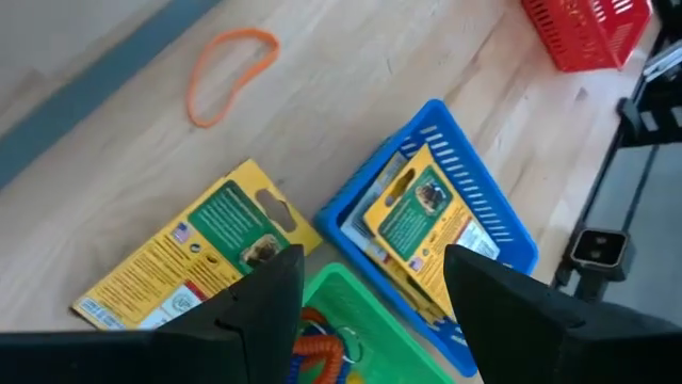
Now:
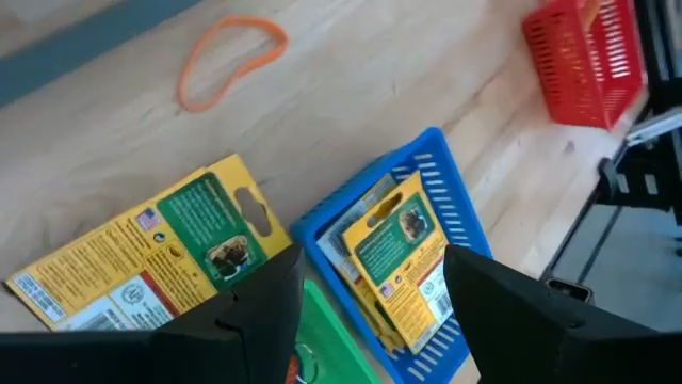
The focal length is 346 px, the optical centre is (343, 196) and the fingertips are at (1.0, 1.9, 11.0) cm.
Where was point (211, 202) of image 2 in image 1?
[236, 208]
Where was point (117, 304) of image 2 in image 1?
[169, 313]
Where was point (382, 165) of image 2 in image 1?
[390, 146]
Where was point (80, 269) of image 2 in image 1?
[132, 287]
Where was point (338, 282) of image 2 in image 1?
[368, 263]
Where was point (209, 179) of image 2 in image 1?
[230, 187]
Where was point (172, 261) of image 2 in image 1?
[210, 268]
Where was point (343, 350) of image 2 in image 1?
[385, 328]
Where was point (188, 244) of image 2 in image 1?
[222, 250]
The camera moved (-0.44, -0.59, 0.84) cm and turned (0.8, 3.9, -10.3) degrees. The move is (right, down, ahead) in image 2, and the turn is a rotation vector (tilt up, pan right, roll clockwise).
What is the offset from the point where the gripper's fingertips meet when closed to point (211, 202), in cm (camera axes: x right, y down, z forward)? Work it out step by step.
Match in image 1: (236, 208)
Lens distortion: small
With the camera's turn undone = (236, 208) rotated by (-0.8, -3.9, 10.3) degrees = (209, 191)
Shift in y = 191 − 202 = -11 px
Pixels from centre = 191 − 196 = -5 px
Depth = (focal length × move down − pixels from centre × move ahead) / shift = (346 × (-0.59) − (-5) × 0.84) / (-11) = (-204.14 − (-4.2)) / (-11) = -199.94 / (-11) = 18.2 cm
Right of the camera = (x − centre x) × depth / focal length = (211 − 343) × 18.2 / 346 = -6.9 cm
Down from the camera = (y − centre y) × depth / focal length = (202 − 196) × 18.2 / 346 = 0.3 cm
From the fingertips = (right, down, depth) − fingertips = (-6.9, 0.3, 18.2) − (1.0, 1.9, 11.0) = (-7.9, -1.6, 7.2) cm
Is that point where the fingertips would close? no
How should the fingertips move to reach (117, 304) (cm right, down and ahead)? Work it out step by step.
Match in image 1: (169, 313)
Lens distortion: small
With the camera's turn undone = (169, 313) rotated by (-0.8, -3.9, 10.3) degrees = (118, 286)
Shift in y = 286 − 304 = -18 px
Pixels from centre = 286 − 196 = 90 px
Depth = (focal length × move down − pixels from centre × move ahead) / shift = (346 × (-0.59) − 90 × 0.84) / (-18) = (-204.14 − 75.6) / (-18) = -279.74 / (-18) = 15.5 cm
Right of the camera = (x − centre x) × depth / focal length = (117 − 343) × 15.5 / 346 = -10.1 cm
Down from the camera = (y − centre y) × depth / focal length = (304 − 196) × 15.5 / 346 = 4.8 cm
From the fingertips = (right, down, depth) − fingertips = (-10.1, 4.8, 15.5) − (1.0, 1.9, 11.0) = (-11.1, 2.9, 4.5) cm
Is that point where the fingertips would close? no
